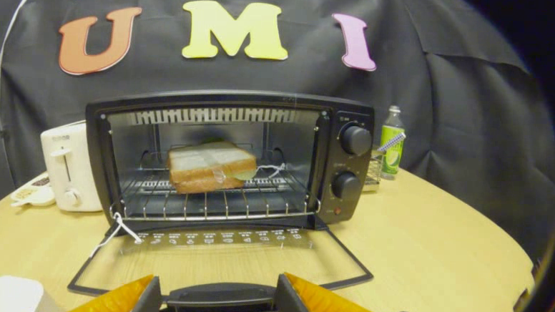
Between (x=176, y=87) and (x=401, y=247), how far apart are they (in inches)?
28.08

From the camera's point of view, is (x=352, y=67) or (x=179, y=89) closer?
(x=179, y=89)

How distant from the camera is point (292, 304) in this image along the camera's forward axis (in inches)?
4.02

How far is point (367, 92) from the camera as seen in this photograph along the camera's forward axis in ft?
2.777

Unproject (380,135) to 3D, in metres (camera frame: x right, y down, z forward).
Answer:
(0.424, -0.110, 0.899)

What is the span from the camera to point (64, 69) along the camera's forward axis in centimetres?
49.0

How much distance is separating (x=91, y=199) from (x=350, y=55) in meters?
0.926

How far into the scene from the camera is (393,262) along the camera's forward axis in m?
0.245

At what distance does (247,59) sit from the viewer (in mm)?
700

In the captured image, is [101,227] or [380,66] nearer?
[101,227]

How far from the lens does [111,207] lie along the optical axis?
206 mm

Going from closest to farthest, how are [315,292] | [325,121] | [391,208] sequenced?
[315,292]
[325,121]
[391,208]

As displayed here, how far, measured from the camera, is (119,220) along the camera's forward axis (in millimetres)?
210

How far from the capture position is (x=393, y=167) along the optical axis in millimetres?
551

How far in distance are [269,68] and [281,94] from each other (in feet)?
1.777

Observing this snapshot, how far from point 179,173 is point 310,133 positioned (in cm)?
16.9

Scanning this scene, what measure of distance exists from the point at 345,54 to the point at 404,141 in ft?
1.573

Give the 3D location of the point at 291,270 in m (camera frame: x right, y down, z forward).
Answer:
(0.021, 0.139, 0.225)

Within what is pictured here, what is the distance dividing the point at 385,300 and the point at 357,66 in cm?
85.1

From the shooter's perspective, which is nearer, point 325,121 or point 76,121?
point 325,121

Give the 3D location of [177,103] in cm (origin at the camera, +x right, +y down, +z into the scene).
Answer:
(-9.6, -6.4, 21.5)

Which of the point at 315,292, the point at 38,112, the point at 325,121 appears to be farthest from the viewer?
the point at 38,112

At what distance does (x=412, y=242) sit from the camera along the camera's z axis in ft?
0.951
